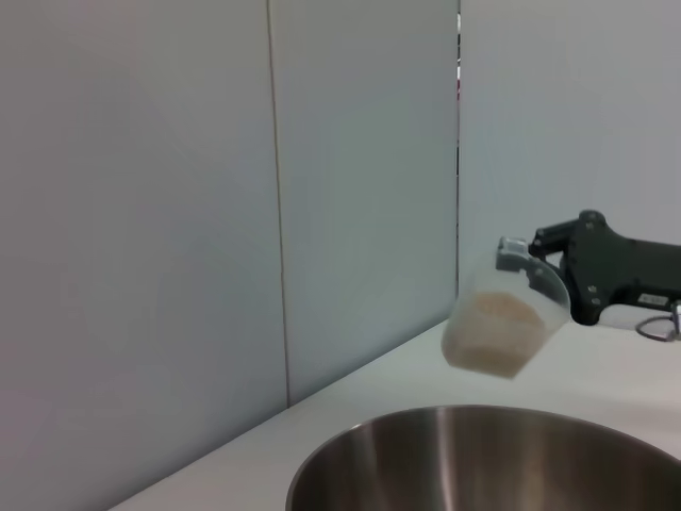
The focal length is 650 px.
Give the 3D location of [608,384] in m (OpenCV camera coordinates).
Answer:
(0.286, 0.132, 0.680)

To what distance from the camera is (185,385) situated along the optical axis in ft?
1.81

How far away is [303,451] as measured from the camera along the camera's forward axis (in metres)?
0.56

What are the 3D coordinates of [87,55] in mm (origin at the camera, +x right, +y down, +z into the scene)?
(-169, -140, 452)

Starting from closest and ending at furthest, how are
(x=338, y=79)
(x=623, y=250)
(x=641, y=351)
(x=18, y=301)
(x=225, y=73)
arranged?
(x=18, y=301) → (x=623, y=250) → (x=225, y=73) → (x=338, y=79) → (x=641, y=351)

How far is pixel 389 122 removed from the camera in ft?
2.55

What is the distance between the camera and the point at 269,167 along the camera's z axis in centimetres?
61.1

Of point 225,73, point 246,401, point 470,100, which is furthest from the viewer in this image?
point 470,100

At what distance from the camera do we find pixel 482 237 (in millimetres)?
941

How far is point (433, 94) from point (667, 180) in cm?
30.6

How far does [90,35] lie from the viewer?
453 mm

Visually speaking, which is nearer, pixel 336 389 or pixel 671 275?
pixel 671 275

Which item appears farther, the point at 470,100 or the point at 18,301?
the point at 470,100

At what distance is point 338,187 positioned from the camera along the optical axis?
0.70m

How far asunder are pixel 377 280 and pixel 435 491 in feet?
1.27

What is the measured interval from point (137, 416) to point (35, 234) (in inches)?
6.60

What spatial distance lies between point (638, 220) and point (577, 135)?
0.435ft

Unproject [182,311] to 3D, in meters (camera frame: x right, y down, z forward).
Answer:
(-0.125, 0.044, 0.540)

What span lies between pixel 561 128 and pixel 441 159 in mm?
158

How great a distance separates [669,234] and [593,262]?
0.39 meters

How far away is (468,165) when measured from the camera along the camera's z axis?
93.0 cm

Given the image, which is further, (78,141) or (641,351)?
(641,351)

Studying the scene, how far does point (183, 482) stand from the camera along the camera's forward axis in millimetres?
521
